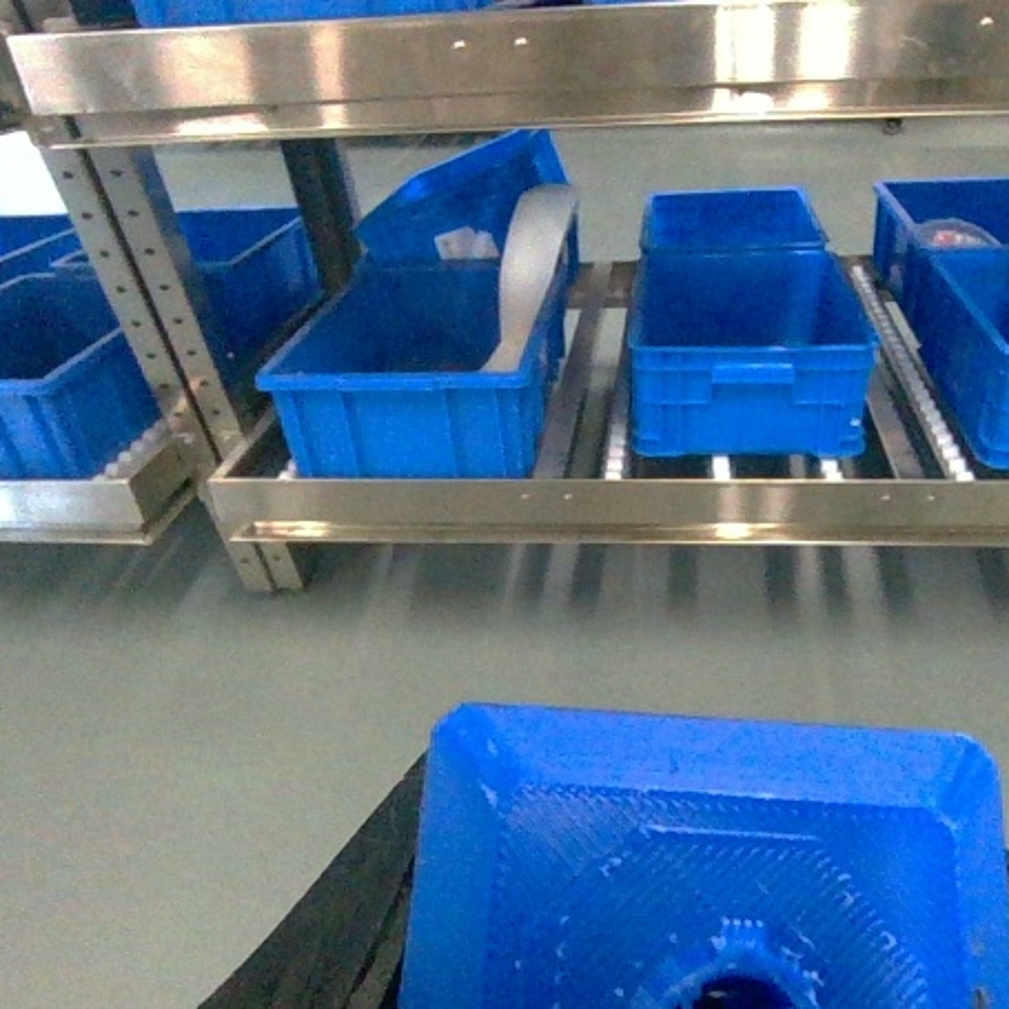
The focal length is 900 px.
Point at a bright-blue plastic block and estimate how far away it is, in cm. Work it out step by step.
Location: (650, 888)
Endpoints: (415, 884), (1007, 884)
Span in pixels = 1007 − 415 = 592 px
Physical span ≈ 4.4 cm
Distance from the camera = focal length × physical span / span in pixels = 900 × 4.4 / 592 = 6.7 cm
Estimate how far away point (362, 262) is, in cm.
158.8
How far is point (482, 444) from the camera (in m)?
1.179
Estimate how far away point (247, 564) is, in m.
1.533
